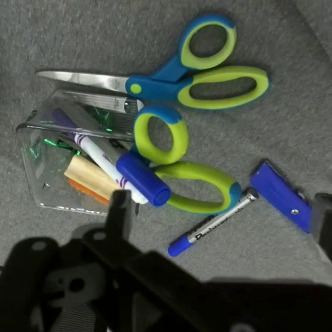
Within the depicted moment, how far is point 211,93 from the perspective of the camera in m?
0.32

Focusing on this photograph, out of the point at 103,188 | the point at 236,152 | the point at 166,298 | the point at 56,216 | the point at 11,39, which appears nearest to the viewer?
the point at 166,298

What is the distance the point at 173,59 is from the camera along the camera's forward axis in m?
0.29

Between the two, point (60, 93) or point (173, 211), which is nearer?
point (60, 93)

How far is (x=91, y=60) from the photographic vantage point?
12.05 inches

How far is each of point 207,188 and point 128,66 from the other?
17.6 cm

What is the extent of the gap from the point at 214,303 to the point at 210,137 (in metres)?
0.28

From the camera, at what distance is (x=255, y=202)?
41.7cm

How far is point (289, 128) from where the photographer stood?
33.6 centimetres

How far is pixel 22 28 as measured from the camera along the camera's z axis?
0.29 m

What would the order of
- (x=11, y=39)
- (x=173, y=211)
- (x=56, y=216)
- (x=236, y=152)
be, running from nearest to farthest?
1. (x=11, y=39)
2. (x=236, y=152)
3. (x=173, y=211)
4. (x=56, y=216)

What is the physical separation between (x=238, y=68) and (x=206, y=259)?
0.32 m

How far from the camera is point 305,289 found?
3.71 inches

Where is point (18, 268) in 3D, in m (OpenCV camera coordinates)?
(-0.042, 0.029, 0.095)

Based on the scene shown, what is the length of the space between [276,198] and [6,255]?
450 millimetres

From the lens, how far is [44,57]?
0.31m

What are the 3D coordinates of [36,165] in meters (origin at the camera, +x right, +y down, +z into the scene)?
(-0.122, 0.000, 0.318)

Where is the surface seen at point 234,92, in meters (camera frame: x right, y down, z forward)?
(0.063, -0.068, 0.313)

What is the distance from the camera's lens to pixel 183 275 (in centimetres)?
8.8

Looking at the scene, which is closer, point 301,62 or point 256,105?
point 301,62

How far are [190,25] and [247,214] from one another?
0.26m

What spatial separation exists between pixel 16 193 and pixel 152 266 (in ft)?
1.33
